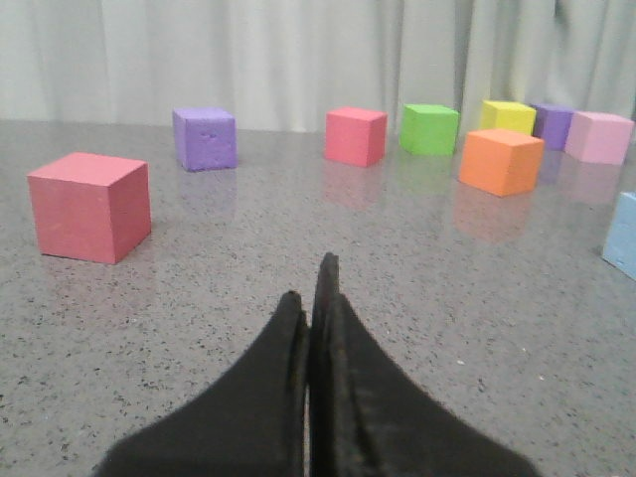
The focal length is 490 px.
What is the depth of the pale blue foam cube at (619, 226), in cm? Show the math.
Physical span: about 5.9 cm
Edge pixels: (619, 196), (619, 268)
Span in pixels = 268 - 196 = 72 px
Distance from the camera = focal length * physical span / span in pixels = 490 * 5.9 / 72 = 40.2 cm
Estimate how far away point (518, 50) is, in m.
0.777
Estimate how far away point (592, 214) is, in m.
0.517
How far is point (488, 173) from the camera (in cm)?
55.5
